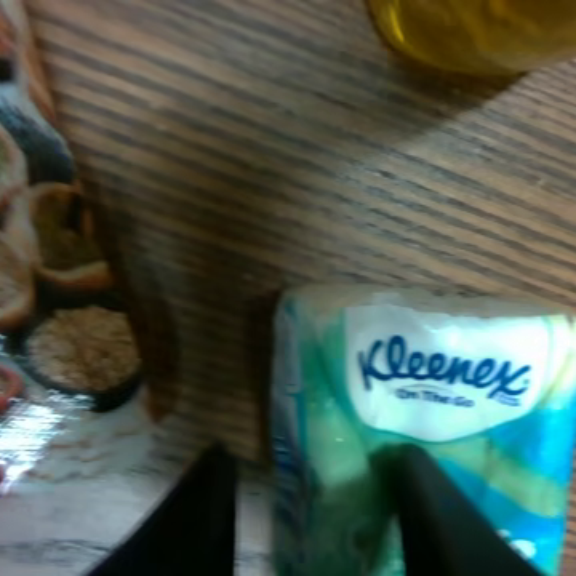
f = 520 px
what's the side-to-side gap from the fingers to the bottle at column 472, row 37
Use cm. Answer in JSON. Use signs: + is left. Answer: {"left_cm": -2.3}
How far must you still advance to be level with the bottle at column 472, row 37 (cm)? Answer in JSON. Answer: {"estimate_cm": 2.0}
